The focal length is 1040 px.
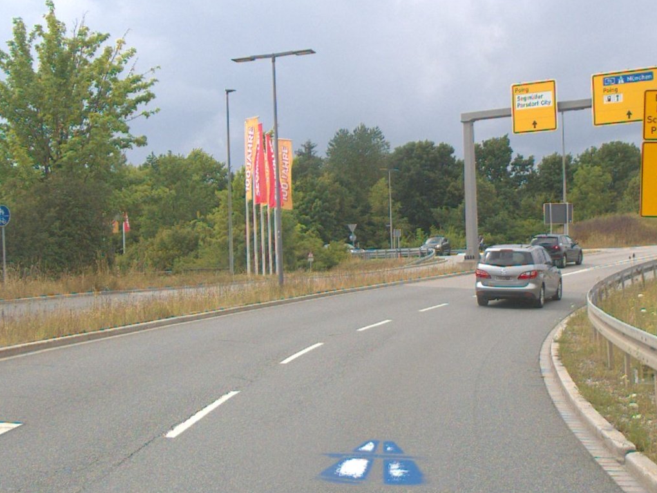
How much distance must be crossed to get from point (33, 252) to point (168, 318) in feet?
52.9

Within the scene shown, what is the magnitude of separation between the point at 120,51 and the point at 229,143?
8.87 metres

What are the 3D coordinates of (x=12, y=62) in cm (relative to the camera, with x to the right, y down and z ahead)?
(-1235, -683, 4056)

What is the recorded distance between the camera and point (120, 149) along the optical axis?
1695 inches

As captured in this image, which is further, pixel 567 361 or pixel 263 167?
pixel 263 167

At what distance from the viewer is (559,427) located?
32.0 feet

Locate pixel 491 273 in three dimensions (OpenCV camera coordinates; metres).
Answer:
(4.24, 0.68, 27.17)

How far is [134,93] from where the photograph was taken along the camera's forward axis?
40592mm

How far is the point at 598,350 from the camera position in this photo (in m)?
15.3

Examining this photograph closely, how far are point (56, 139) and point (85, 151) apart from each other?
1886 millimetres

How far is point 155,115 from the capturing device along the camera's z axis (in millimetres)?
41236

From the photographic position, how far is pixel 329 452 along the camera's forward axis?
8199mm

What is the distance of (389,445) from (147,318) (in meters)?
13.3

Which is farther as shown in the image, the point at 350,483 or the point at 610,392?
the point at 610,392

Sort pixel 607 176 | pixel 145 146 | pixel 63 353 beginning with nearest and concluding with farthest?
pixel 607 176, pixel 63 353, pixel 145 146

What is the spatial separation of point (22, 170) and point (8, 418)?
98.0 feet

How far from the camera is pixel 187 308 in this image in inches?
934

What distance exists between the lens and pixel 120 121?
40.6 meters

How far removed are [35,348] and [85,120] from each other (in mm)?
27788

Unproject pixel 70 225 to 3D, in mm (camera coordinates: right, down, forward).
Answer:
(-9290, -726, 37325)

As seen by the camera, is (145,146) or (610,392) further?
(145,146)

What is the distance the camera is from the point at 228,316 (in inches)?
924

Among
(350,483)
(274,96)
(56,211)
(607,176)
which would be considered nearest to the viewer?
(350,483)
